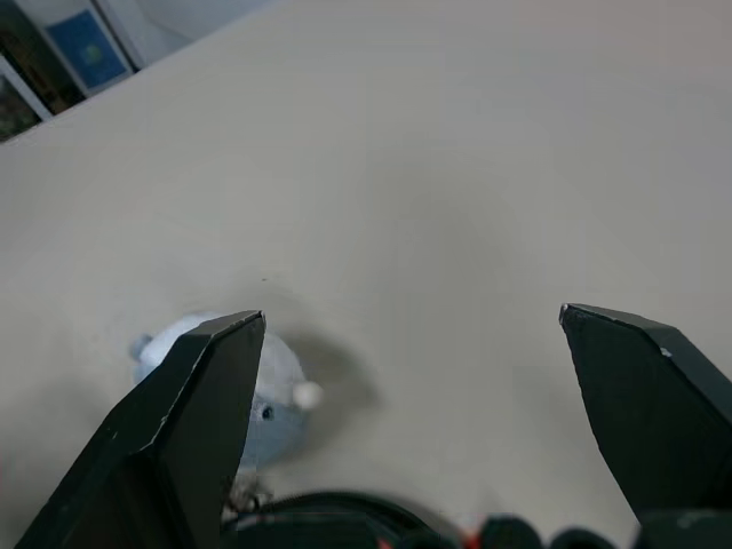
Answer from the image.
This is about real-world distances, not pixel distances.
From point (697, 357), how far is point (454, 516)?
146 mm

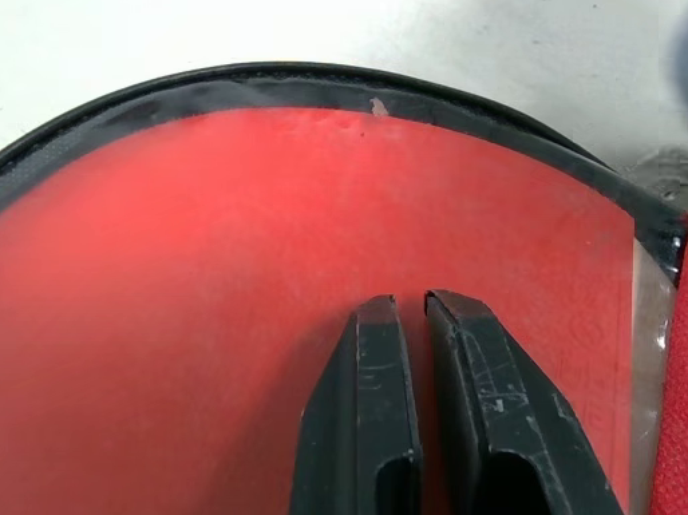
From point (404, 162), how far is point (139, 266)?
66 mm

